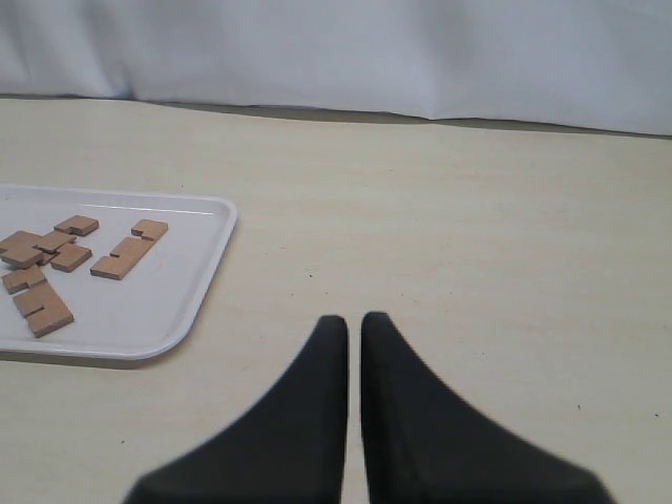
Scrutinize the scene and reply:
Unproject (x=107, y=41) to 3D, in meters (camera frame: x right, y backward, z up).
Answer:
(-0.281, -0.647, 0.235)

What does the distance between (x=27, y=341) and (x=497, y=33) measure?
21.75 inches

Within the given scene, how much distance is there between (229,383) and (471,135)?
1.471 feet

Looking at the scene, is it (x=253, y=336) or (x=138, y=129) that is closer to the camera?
(x=253, y=336)

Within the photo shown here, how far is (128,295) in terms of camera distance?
385 millimetres

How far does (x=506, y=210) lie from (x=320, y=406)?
46.4 cm

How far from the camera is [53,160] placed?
55.4cm

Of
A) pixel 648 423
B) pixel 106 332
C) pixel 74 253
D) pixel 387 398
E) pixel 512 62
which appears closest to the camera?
pixel 387 398

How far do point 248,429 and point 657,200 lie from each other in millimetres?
580

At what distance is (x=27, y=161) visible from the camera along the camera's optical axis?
54.9cm

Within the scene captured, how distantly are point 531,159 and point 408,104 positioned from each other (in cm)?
16.3

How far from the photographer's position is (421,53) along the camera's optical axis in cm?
62.3

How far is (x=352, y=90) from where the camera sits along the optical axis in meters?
0.647

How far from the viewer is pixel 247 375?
0.329 metres

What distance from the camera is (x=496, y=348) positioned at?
0.356 meters

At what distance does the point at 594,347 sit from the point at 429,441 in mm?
347

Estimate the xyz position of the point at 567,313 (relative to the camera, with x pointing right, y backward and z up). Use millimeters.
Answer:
(174, -389, -61)

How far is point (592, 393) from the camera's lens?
33.0 centimetres

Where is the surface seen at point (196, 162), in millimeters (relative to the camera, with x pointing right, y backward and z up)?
(-149, -563, 75)

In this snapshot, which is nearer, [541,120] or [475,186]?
[475,186]

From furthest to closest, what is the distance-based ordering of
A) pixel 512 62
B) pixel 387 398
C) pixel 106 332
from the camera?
pixel 512 62 > pixel 106 332 > pixel 387 398

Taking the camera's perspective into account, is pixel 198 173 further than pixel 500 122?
No

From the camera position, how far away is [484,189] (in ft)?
1.757
